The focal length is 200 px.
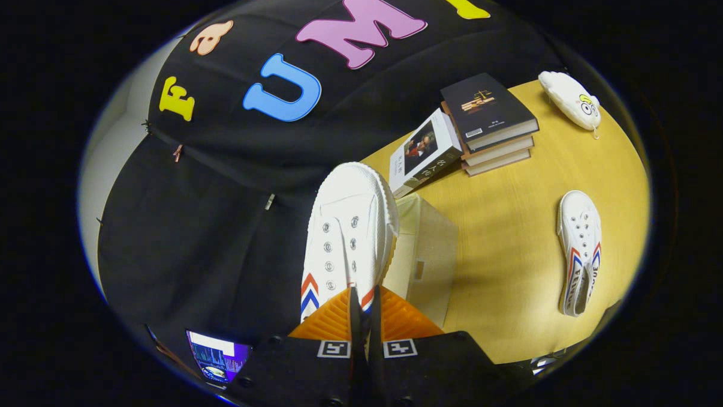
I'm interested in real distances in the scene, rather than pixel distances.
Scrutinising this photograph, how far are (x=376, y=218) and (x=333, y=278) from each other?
0.205ft

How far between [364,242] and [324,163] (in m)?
0.892

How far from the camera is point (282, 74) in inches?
21.31

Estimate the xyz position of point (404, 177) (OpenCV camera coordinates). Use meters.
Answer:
(0.115, -0.078, 0.510)

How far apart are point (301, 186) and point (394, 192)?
71.0 centimetres

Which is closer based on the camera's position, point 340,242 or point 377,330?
point 377,330

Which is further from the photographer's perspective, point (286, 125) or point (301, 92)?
point (286, 125)

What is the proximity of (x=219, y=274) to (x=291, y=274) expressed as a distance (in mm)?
421

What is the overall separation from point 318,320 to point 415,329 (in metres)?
0.053

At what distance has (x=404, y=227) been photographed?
293 millimetres

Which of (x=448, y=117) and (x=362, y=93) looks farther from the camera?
(x=362, y=93)

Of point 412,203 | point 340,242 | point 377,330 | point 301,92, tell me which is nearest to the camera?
point 377,330

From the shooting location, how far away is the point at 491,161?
35.9 cm

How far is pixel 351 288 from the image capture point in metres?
0.125

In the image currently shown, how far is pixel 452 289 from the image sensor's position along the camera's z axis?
0.336 meters

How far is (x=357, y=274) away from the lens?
12.7cm

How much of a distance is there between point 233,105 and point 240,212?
661 millimetres

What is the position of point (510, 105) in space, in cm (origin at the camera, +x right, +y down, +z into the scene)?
(30.1, -23.5, 26.5)

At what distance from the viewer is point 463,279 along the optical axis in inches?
13.05

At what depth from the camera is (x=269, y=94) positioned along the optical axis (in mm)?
616

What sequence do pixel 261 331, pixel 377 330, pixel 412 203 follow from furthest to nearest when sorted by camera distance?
pixel 261 331 → pixel 412 203 → pixel 377 330

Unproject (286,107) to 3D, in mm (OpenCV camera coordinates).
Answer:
(-310, -455, 683)

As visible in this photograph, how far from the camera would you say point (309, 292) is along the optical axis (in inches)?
5.76
